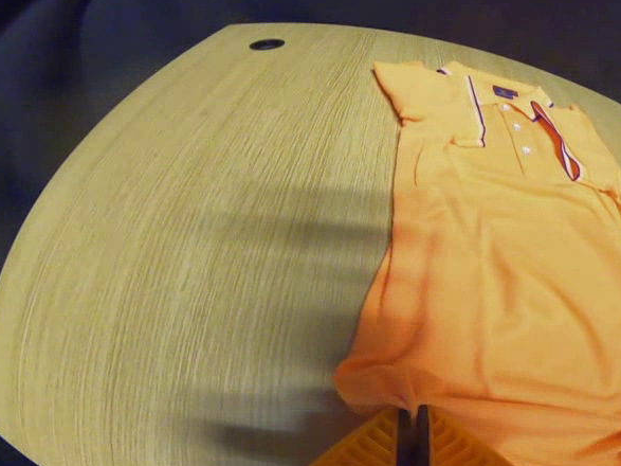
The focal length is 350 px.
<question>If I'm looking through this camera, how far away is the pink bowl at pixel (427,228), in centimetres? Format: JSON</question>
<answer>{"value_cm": null}</answer>
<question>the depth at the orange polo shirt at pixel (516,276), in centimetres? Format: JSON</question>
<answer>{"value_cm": 22.0}</answer>
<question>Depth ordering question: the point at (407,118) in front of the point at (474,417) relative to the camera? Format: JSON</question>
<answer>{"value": false}</answer>
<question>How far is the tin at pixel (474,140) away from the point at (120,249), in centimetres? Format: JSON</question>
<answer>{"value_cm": null}</answer>
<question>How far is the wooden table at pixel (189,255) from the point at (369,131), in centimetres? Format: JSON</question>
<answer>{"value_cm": 22.1}</answer>
